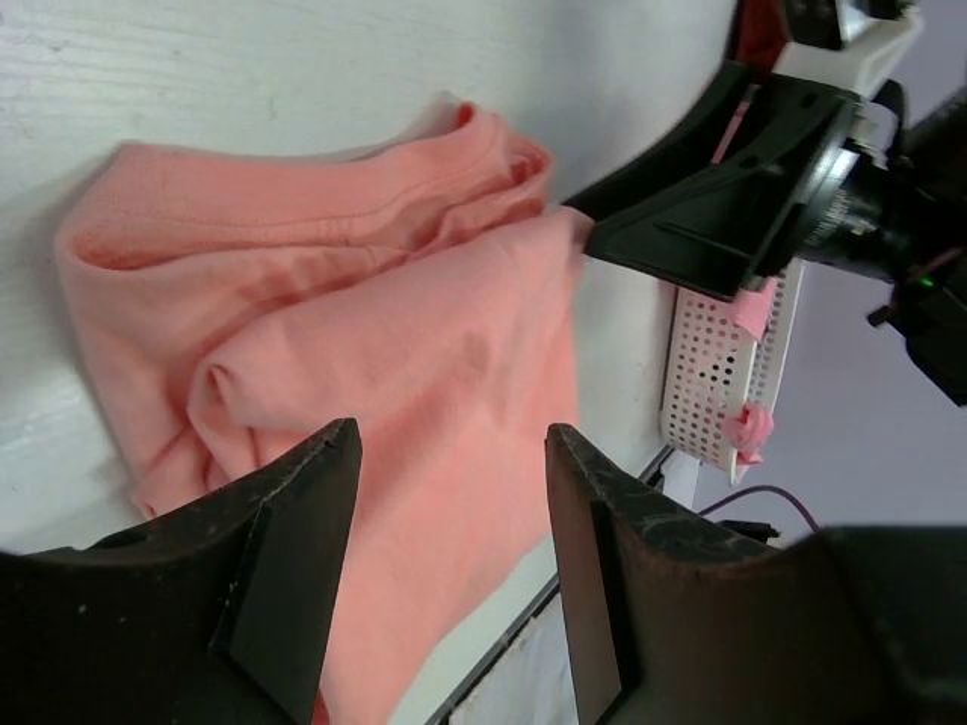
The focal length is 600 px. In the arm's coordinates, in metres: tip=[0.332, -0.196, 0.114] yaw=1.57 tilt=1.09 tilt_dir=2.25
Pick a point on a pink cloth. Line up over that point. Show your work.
Pink cloth: pixel (257, 301)
Going straight down, the gripper lands at: (313, 396)
Gap right in the picture ≈ 0.005 m (as if seen from straight overhead; perspective puts the point's pixel left of the landing spot)
Gap up in the picture ≈ 0.025 m
Picture right, in the arm's axes = (cos(yaw), sin(yaw)) = (cos(1.57), sin(1.57)) = (0.001, 1.000)
Picture up, in the arm's axes = (-sin(yaw), cos(yaw)) = (-1.000, 0.001)
Move = gap right × picture right + gap up × picture up = 0.005 × (0.001, 1.000) + 0.025 × (-1.000, 0.001) = (-0.025, 0.005) m
Goal = tip + move = (0.332, -0.196) + (-0.025, 0.005) = (0.307, -0.191) m
Length of the move = √((-0.025)² + 0.005²) = 0.025 m
Lined up already (within 0.02 m)? 0.025 ≥ 0.02, so no
